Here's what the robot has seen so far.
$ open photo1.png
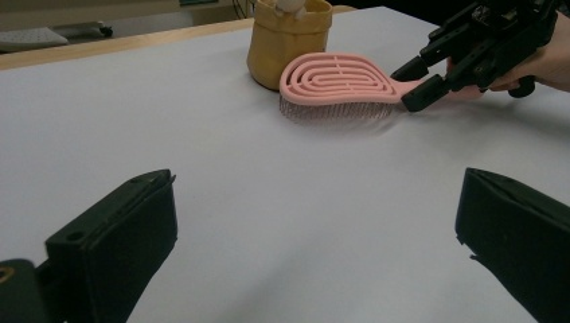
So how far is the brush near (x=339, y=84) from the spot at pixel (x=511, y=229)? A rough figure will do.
about 22 cm
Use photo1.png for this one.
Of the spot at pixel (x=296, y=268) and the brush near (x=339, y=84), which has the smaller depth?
the spot at pixel (x=296, y=268)
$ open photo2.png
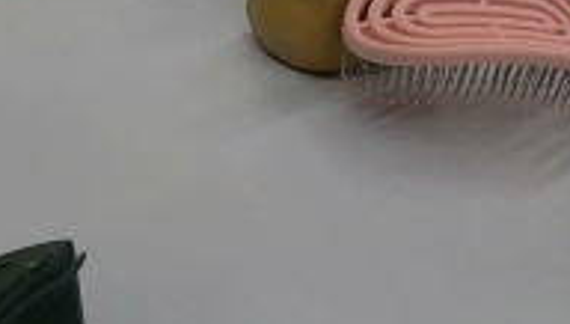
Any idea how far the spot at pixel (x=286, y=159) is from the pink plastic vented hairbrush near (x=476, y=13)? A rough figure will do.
about 10 cm
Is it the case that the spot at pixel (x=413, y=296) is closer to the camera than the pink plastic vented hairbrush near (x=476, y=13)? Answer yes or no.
yes
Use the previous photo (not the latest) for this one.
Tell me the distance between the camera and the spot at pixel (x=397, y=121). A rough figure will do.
about 29 cm
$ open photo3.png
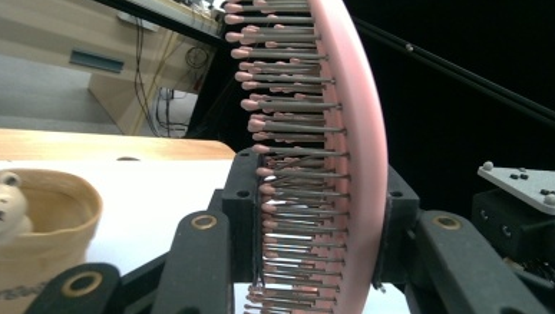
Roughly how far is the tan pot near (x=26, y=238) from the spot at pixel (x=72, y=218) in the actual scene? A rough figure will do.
about 6 cm
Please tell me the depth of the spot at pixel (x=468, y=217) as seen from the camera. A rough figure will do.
about 103 cm
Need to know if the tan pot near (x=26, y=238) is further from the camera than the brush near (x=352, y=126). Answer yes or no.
yes
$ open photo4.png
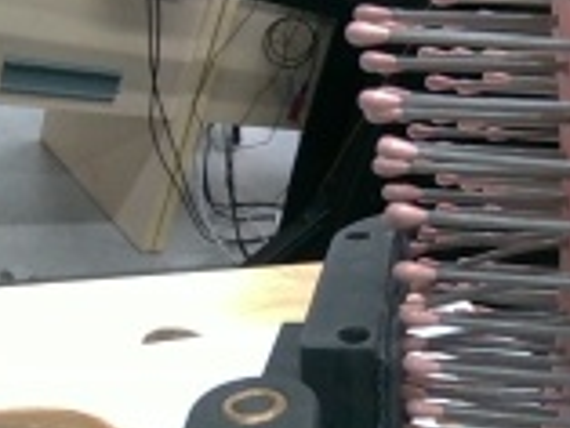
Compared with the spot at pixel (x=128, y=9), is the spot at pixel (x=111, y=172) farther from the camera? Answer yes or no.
yes
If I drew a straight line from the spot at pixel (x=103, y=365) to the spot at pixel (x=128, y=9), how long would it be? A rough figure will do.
about 120 cm
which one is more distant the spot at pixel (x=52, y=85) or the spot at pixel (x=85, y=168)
the spot at pixel (x=85, y=168)
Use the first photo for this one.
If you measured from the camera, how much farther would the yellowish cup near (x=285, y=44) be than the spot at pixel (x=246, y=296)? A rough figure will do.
about 13 cm
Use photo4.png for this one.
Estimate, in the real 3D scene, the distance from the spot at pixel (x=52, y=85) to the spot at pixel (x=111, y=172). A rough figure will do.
about 41 cm
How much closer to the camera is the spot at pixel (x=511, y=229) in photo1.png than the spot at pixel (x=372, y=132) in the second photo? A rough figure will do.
21 cm
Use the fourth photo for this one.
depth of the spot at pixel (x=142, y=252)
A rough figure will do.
about 184 cm
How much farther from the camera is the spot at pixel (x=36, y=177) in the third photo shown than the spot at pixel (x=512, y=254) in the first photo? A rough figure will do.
15 cm
